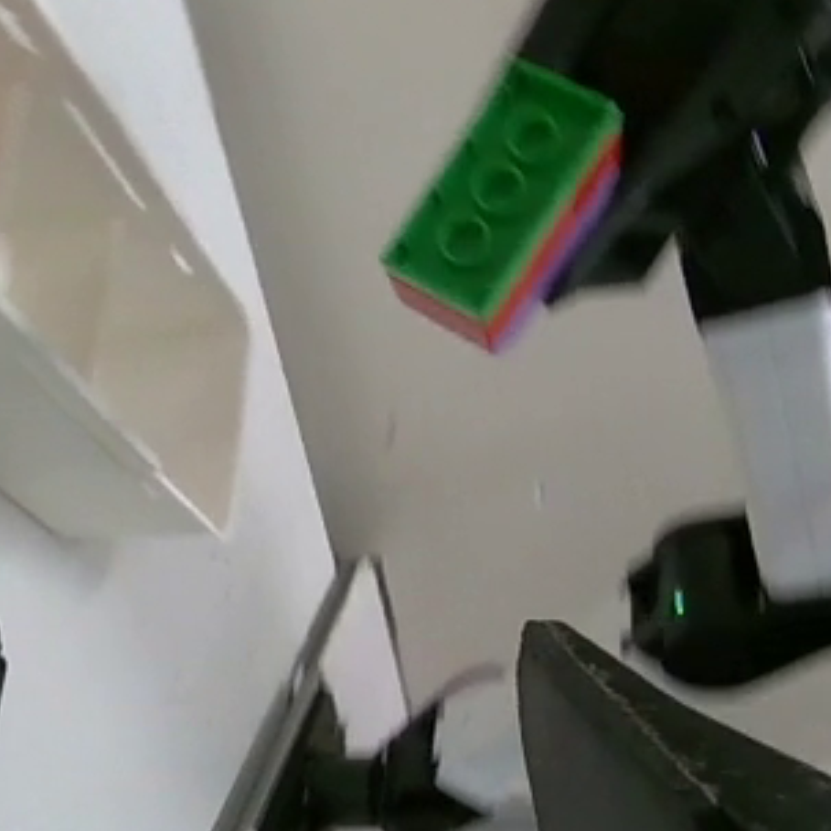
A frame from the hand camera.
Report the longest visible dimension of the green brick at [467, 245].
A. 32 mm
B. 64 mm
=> B. 64 mm
